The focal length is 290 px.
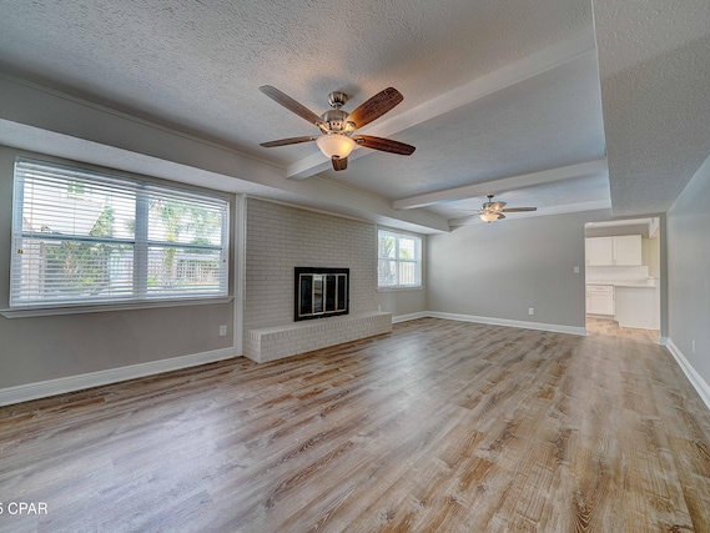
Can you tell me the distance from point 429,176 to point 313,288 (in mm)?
2516

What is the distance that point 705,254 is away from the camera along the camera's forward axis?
8.75 feet

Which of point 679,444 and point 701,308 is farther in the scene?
point 701,308

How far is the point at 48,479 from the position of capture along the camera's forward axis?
164cm

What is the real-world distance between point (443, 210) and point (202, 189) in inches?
179

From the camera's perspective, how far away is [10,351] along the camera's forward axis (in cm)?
255

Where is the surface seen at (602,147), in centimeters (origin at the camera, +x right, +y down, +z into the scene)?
(261, -125, 301)

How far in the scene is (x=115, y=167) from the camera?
3.01 m

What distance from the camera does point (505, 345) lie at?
180 inches

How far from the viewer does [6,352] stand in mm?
2536

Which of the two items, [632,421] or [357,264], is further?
[357,264]

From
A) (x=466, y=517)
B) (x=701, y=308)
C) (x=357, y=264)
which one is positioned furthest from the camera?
(x=357, y=264)

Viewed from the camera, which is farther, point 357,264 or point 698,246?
point 357,264

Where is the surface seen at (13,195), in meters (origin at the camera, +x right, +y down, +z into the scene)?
(-3.01, -0.63, 2.56)

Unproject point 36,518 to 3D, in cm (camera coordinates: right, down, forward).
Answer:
(-152, 121, 138)

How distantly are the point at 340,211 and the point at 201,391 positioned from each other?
10.9ft

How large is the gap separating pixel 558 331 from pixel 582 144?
3970 mm

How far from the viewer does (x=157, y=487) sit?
158 centimetres

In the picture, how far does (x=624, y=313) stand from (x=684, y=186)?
3.91m

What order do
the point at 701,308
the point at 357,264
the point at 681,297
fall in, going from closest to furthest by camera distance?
the point at 701,308, the point at 681,297, the point at 357,264

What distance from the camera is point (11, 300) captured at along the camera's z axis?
2.55m

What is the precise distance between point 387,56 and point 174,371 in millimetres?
3764

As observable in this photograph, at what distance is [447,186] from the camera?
4.49 m
